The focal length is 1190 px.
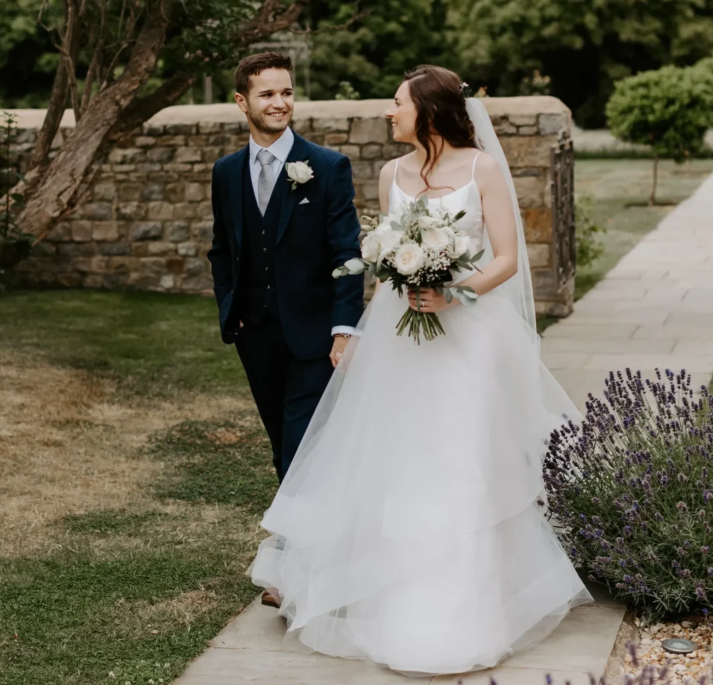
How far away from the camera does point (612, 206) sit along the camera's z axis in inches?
840

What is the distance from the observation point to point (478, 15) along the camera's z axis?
37.8 m

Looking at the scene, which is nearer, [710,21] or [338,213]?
[338,213]

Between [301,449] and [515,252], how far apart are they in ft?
3.38

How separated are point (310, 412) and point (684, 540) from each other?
1392 mm

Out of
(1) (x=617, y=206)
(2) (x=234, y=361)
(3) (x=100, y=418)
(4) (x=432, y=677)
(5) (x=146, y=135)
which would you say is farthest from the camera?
(1) (x=617, y=206)

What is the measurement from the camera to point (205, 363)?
9091 mm

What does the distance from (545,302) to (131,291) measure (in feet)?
14.1

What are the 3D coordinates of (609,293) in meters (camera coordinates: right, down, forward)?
(2.58, -0.50, 12.14)

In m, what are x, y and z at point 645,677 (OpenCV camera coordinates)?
(0.68, 0.79, 2.80)

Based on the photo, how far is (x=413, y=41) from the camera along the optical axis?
35602 millimetres

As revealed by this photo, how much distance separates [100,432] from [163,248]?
5282 mm

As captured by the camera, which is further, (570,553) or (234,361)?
(234,361)

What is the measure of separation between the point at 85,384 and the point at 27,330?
2147 millimetres

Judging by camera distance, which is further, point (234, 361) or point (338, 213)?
point (234, 361)

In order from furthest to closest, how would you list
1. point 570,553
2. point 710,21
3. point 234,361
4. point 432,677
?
1. point 710,21
2. point 234,361
3. point 570,553
4. point 432,677

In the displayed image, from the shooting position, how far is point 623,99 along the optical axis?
23.3 m

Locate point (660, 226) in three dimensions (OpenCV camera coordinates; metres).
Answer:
(4.56, -1.74, 17.87)

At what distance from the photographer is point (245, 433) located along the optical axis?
7.16 m

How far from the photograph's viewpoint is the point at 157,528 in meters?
5.46

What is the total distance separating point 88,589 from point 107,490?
1.42 meters

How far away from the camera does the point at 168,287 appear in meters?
12.4

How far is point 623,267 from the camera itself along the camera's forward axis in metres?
13.9
